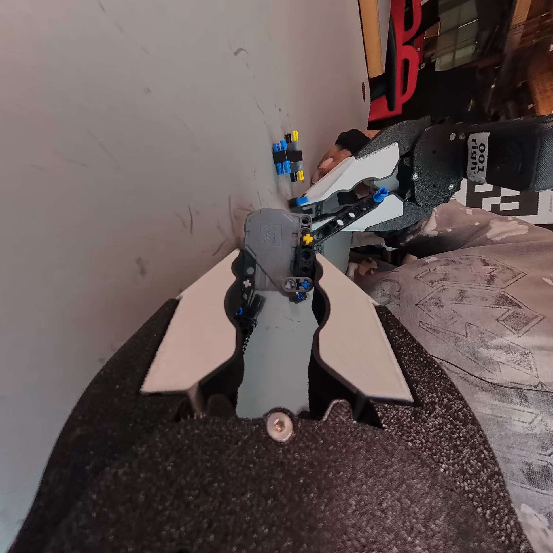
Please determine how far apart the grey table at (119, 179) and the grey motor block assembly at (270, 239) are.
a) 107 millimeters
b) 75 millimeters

b)

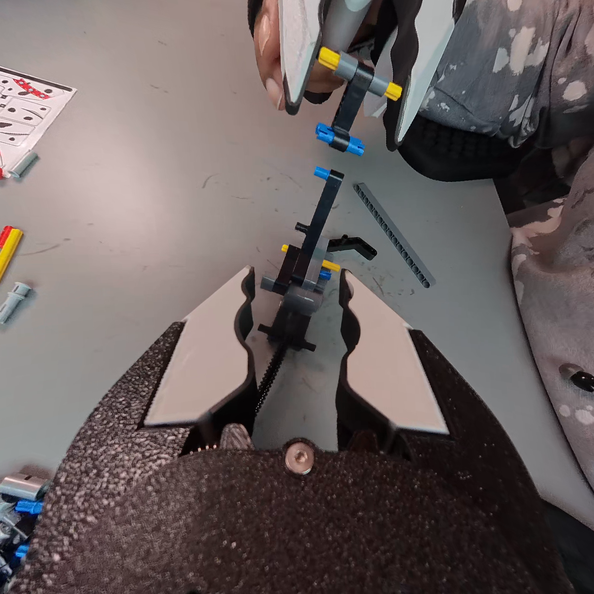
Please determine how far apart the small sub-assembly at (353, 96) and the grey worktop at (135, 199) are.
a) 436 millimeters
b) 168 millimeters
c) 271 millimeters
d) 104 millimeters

b)

